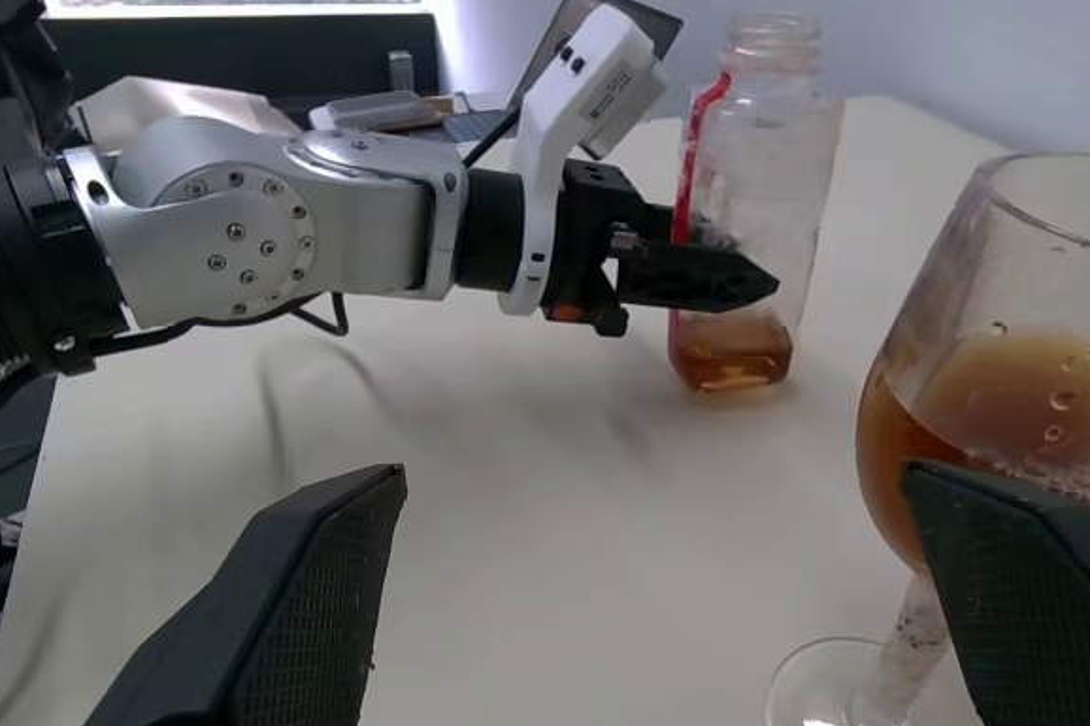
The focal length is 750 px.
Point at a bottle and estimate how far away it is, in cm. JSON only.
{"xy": [760, 144], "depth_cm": 30.0}
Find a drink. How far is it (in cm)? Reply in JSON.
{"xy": [1049, 408], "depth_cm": 13.8}
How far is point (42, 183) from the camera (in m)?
0.232
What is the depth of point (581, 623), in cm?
25.0
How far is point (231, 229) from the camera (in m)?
0.247
